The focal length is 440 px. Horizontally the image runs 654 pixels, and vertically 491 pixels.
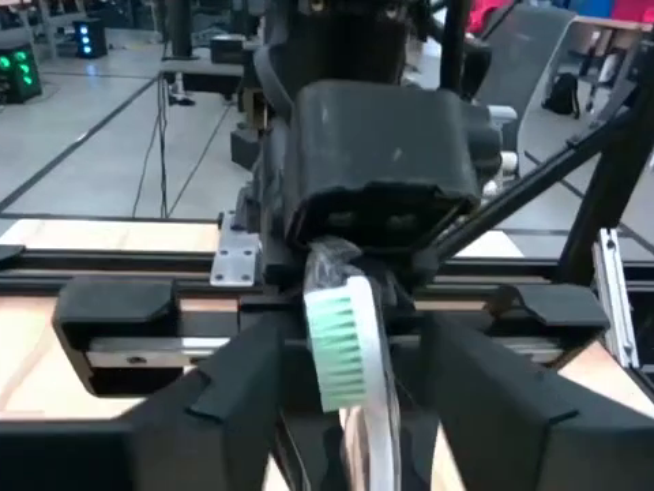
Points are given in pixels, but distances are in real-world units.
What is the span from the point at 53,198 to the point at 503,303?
283.5cm

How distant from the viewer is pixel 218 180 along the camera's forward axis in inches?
110.85

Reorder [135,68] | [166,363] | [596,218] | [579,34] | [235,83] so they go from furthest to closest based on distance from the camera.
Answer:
[135,68], [579,34], [235,83], [596,218], [166,363]

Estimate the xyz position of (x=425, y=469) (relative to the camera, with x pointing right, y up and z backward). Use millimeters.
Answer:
(28, -65, -128)

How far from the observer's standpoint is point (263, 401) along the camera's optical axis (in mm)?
82

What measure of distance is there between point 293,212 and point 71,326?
7.1cm

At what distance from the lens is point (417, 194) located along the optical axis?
11.6 cm

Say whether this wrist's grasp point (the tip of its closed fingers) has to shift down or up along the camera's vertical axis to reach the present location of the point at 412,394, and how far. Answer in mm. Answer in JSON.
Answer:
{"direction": "down", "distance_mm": 25}

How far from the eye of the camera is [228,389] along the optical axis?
2.64 inches

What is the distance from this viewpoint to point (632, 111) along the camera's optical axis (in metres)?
0.45

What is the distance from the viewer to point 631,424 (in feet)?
0.19

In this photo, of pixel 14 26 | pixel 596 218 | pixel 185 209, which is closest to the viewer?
pixel 596 218

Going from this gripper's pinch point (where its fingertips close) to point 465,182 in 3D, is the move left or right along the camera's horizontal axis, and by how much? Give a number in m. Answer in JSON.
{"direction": "right", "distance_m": 0.030}

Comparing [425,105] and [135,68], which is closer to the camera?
[425,105]

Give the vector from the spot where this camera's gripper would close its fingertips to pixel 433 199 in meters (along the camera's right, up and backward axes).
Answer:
(0.023, 0.032, -0.010)

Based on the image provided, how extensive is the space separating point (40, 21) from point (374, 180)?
601.9cm

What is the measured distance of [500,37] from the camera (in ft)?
6.04

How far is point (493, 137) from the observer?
0.12 metres

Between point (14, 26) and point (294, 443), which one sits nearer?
point (294, 443)

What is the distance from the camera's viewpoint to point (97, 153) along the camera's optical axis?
308.6 centimetres

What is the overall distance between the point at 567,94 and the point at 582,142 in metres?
5.12

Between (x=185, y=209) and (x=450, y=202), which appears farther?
(x=185, y=209)

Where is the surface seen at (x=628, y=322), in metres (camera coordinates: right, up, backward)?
(0.328, -0.084, -0.489)

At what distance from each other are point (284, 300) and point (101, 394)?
0.07 meters

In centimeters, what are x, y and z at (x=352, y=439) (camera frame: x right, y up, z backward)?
(0.6, -5.1, -11.5)

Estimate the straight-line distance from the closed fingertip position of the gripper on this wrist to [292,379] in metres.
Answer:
0.03

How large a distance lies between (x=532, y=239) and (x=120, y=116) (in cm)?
343.2
